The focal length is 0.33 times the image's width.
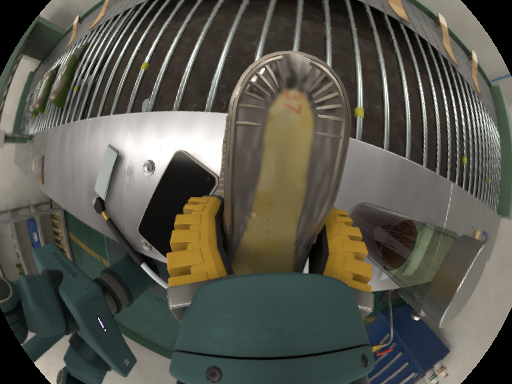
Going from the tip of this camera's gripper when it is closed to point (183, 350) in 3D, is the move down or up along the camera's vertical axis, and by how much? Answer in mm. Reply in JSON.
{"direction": "down", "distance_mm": 17}

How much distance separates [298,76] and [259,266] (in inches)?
3.91

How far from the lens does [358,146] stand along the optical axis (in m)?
0.20

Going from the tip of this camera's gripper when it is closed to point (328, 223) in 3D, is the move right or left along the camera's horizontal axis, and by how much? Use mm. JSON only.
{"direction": "right", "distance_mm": 35}

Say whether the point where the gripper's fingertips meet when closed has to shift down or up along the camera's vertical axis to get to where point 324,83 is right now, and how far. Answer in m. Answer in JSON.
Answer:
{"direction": "up", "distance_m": 0.072}

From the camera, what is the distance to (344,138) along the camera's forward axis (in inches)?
2.63

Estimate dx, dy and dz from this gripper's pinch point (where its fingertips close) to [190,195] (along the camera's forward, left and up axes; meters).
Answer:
(0.096, 0.095, 0.019)

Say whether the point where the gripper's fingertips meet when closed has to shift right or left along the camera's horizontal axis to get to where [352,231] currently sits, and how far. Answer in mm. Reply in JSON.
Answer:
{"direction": "right", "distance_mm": 48}

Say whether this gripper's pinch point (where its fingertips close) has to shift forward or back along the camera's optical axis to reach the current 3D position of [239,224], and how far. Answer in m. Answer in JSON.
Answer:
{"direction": "back", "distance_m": 0.030}

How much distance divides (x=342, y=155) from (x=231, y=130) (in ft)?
0.17

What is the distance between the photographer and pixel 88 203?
242 mm

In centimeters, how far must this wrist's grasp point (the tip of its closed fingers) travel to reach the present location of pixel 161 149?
20.1

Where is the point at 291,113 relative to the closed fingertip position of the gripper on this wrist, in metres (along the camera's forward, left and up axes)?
(-0.048, -0.007, 0.058)

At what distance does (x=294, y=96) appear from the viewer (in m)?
0.07

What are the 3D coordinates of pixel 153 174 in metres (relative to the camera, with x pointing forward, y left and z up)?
(0.224, 0.156, 0.027)

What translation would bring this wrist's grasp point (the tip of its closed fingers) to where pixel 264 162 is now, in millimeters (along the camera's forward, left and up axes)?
(-40, 5, 37)

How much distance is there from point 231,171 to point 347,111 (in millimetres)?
65

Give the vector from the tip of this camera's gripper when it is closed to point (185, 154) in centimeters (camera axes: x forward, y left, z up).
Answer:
(9.1, 10.2, 7.3)

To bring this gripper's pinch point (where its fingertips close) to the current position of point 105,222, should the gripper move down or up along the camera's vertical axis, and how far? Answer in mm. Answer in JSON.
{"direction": "down", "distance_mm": 38}

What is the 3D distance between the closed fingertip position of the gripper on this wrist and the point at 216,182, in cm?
11.4
